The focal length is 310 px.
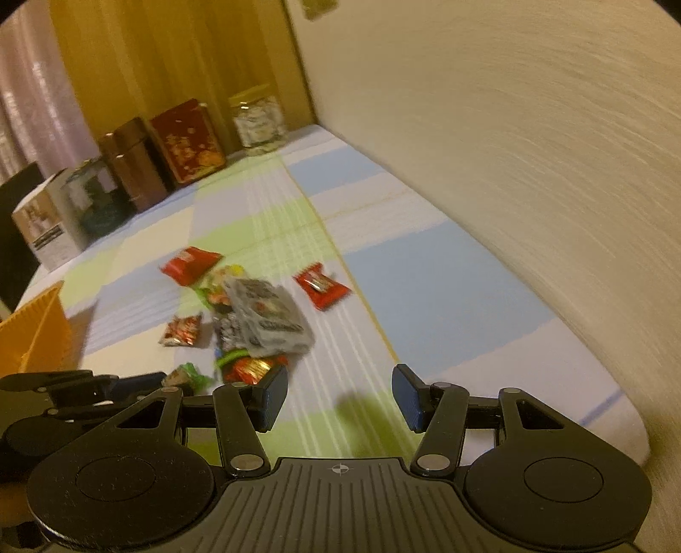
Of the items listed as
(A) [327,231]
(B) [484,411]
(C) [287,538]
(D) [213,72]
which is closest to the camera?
(C) [287,538]

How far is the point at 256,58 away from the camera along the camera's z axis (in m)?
0.54

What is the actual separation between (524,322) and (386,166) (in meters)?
0.31

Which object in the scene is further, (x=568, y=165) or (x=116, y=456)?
(x=568, y=165)

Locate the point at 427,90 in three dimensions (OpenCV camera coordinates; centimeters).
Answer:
(8.2, -19.0, 24.4)

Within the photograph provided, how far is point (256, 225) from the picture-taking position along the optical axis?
0.39 metres

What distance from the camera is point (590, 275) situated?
0.514 ft

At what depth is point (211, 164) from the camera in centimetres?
58.1

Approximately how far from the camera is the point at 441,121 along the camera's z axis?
250 millimetres

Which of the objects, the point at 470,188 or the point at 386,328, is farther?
the point at 470,188

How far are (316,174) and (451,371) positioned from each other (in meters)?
0.37

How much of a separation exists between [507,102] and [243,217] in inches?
13.82

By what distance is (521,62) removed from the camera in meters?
0.13

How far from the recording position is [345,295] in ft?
0.87

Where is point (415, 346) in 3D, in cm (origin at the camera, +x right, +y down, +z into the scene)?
(5.3, 3.6, 21.5)

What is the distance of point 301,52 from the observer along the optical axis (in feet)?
1.78

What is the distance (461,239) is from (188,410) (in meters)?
0.27
